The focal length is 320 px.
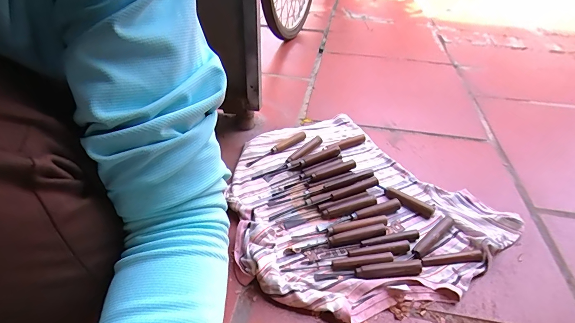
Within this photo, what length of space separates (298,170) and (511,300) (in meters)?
0.454

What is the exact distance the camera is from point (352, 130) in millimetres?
903

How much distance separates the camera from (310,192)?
2.227ft

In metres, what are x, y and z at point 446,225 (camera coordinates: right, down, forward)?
(0.303, 0.123, 0.620)

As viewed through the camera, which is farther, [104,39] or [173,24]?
[173,24]

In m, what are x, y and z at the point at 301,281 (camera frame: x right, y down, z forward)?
(0.022, 0.193, 0.523)

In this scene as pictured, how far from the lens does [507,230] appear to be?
2.086ft

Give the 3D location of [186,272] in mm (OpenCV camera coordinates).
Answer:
(-54, 59, 173)

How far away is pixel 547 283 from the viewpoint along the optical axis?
568 mm

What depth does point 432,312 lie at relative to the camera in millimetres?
502

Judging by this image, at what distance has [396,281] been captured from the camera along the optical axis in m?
0.522

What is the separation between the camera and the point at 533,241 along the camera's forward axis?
2.082 feet

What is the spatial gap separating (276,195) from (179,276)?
0.519 metres

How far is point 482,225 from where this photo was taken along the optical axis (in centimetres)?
65.1

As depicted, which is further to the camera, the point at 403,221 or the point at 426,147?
the point at 426,147

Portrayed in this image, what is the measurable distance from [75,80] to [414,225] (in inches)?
24.54

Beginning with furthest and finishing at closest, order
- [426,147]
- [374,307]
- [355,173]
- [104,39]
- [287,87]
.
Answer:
[287,87], [426,147], [355,173], [374,307], [104,39]

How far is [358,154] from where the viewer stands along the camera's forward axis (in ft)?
2.723

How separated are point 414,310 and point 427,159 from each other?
1.470 feet

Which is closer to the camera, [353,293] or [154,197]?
[154,197]

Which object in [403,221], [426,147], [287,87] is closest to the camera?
[403,221]

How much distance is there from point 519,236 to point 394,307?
32.2 cm

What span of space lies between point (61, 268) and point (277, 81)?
1.093m
